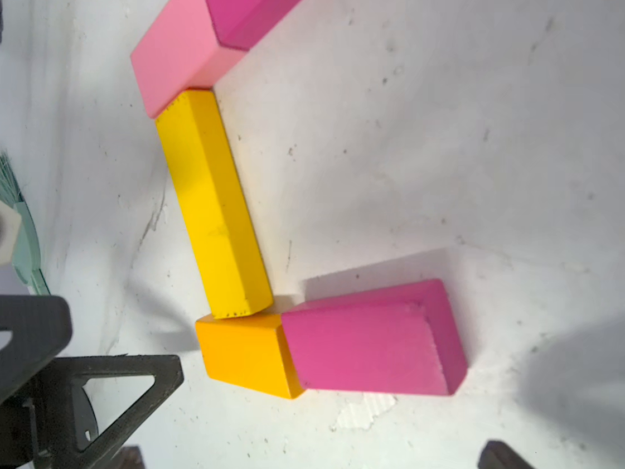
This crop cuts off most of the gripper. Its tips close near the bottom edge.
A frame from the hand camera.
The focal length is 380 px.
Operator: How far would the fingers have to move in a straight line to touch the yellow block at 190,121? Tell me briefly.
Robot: 12.5 centimeters.
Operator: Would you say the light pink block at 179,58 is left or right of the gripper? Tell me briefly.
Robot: Left, judging by the image.
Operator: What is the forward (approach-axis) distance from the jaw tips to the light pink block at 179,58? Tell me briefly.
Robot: Around 10.1 centimeters to go.
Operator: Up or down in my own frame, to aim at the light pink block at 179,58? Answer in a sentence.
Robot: Go up.
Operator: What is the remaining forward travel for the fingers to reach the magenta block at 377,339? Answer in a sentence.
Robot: That'd be 3.1 centimeters.
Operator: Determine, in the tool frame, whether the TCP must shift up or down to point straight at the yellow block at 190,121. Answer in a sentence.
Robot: It's up in the gripper's frame.
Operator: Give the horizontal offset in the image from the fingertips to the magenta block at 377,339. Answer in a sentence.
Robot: I'd say 2.1 centimeters right.
